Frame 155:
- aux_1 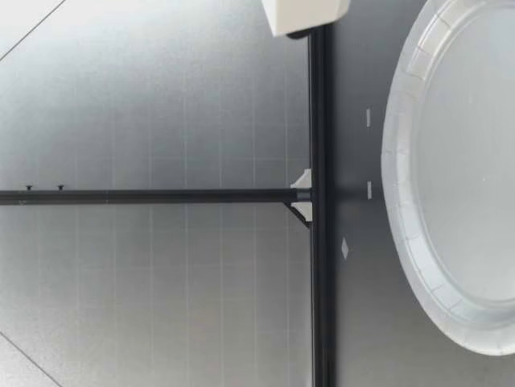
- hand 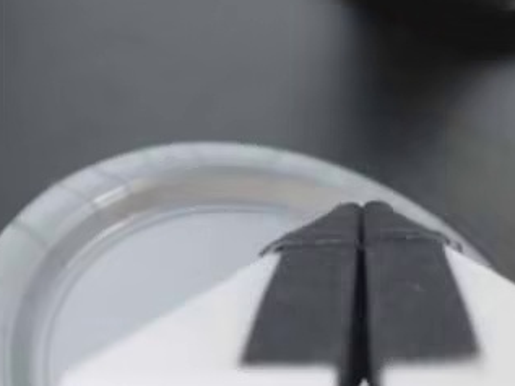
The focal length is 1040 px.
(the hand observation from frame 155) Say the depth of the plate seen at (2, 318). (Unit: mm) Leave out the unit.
428
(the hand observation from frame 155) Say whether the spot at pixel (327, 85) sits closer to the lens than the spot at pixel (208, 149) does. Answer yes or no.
no
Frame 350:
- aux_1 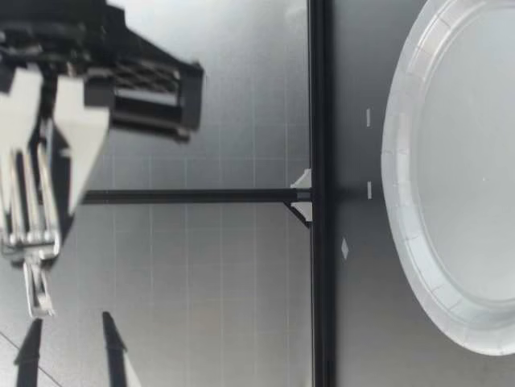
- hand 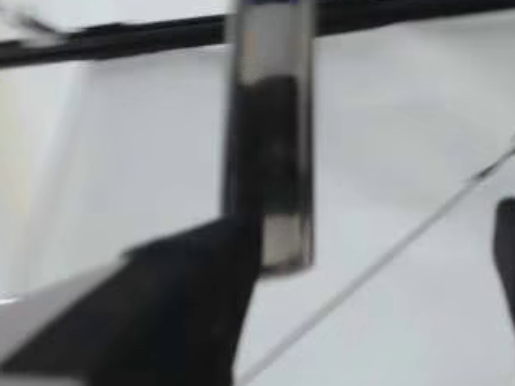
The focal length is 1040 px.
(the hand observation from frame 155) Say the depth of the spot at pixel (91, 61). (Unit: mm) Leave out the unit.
585
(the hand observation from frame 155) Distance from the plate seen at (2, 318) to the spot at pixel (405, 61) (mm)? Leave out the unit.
328
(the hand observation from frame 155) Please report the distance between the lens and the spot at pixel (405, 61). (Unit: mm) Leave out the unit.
655
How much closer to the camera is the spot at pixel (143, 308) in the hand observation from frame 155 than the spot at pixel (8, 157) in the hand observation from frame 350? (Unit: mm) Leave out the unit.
680
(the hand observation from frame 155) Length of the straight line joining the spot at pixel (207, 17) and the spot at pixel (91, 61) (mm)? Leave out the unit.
89
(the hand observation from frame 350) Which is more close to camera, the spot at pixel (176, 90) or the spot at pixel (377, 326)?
spot at pixel (377, 326)
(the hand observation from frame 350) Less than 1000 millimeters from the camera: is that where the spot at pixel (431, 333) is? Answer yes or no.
yes
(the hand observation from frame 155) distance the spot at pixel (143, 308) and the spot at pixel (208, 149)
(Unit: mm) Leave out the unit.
104
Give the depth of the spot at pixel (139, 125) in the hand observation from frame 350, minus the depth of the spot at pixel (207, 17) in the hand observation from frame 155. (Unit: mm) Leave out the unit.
218
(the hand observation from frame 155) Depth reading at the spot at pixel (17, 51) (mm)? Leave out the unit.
577
